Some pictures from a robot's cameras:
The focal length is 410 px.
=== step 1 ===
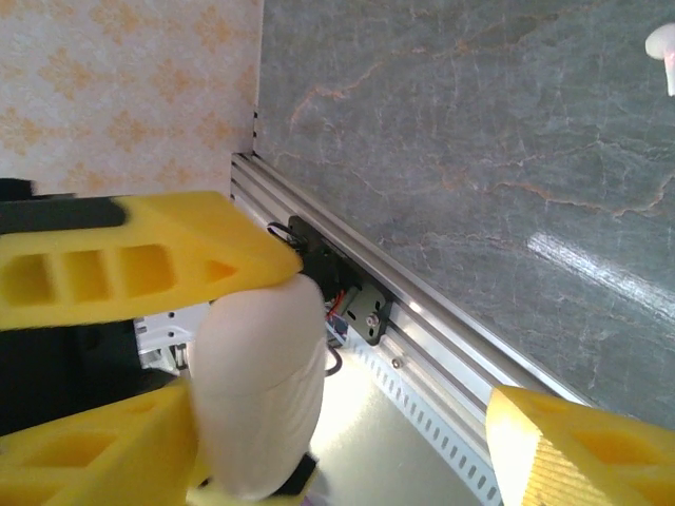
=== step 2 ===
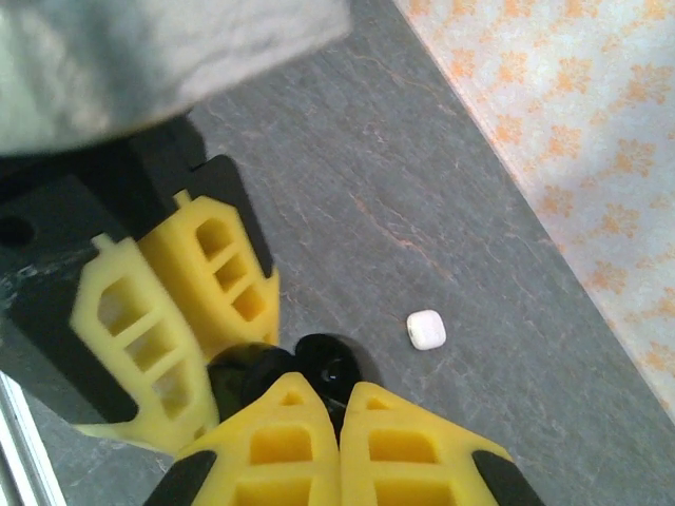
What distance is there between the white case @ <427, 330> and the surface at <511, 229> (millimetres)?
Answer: Around 264 mm, point to point.
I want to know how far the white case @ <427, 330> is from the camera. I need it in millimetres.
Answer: About 485 mm.
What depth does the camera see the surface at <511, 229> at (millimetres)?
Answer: Looks like 646 mm.
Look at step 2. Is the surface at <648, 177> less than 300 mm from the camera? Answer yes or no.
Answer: No
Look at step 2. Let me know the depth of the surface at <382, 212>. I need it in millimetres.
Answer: Depth: 552 mm.
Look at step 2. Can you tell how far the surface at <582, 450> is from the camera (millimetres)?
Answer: 533 mm.
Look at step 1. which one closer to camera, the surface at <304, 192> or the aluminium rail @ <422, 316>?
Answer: Going with the aluminium rail @ <422, 316>.
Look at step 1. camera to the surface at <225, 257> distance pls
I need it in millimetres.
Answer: I'd estimate 85 mm.
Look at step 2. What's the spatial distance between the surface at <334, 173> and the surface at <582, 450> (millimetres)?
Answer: I'd say 487 mm.
